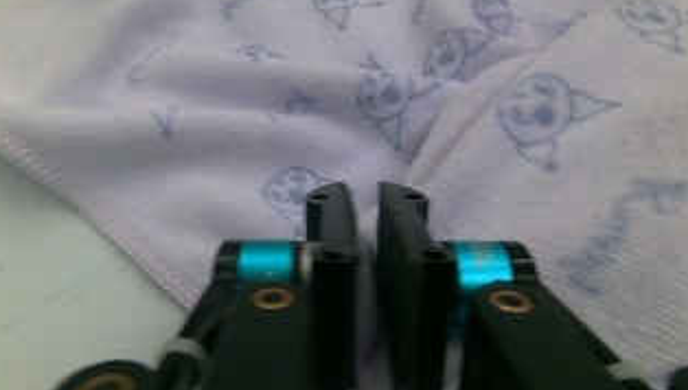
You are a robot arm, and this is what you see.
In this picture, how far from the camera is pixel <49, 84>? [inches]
I'd say 7 inches.
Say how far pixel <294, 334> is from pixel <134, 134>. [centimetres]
Around 12 centimetres, point to point.
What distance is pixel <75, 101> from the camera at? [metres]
I'd say 0.17 metres.
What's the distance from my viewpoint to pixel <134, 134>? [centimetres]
The depth is 15 centimetres.
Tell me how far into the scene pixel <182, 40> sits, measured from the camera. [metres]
Roughly 0.19 metres from the viewpoint.
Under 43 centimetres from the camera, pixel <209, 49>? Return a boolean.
true
